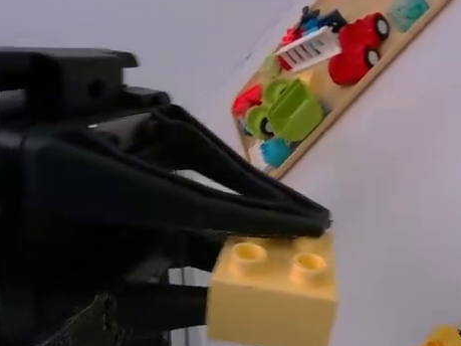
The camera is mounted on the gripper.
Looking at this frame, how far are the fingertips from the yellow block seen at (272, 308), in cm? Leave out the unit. 0.6
